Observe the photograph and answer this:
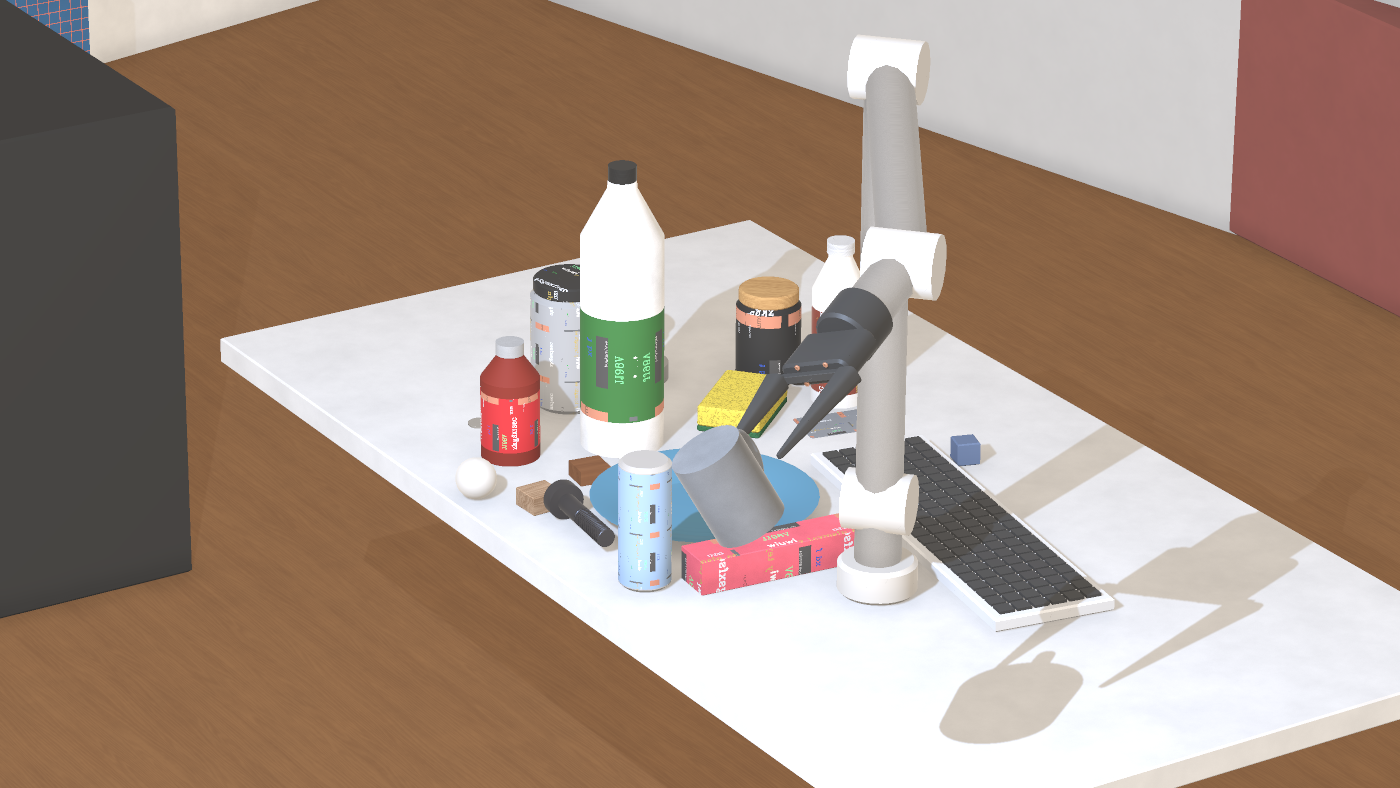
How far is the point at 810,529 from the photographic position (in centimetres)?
504.9

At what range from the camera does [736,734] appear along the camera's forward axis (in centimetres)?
649.6

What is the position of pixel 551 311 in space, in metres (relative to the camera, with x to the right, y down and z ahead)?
(-0.157, -0.087, 5.352)

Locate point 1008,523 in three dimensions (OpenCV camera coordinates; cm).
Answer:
(31.2, 13.1, 511.3)

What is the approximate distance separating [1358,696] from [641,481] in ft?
2.382

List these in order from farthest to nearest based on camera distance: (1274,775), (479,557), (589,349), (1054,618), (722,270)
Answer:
(479,557)
(1274,775)
(722,270)
(589,349)
(1054,618)

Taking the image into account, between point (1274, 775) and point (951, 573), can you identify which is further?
point (1274, 775)

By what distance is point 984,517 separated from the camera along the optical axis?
5.126 metres

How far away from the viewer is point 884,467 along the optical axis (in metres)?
4.929

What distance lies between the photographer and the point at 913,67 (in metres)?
4.755

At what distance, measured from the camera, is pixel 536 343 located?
5382mm

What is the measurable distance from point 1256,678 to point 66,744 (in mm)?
2114

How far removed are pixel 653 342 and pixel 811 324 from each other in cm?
22.9

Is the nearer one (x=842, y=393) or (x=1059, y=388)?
(x=842, y=393)

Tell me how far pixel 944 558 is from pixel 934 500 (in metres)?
0.143

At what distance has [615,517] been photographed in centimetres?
512.1

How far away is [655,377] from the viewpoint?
5279mm
